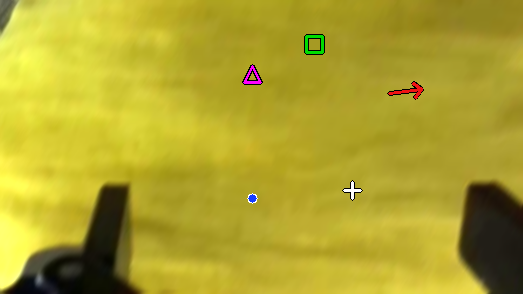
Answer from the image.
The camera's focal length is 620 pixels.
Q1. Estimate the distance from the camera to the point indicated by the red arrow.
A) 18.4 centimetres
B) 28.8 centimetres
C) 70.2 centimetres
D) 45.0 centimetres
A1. A)

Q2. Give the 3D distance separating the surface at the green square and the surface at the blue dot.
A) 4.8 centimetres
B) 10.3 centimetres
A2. A)

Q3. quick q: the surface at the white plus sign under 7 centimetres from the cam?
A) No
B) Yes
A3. A)

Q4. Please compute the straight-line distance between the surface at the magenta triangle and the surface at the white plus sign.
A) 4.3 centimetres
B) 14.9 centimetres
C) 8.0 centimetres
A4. A)

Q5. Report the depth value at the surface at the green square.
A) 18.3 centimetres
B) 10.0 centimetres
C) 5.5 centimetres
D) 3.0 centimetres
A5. A)

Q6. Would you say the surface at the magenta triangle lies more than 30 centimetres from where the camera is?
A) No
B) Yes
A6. A)

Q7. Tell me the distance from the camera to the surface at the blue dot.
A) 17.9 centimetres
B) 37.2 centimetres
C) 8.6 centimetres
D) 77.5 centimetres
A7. A)

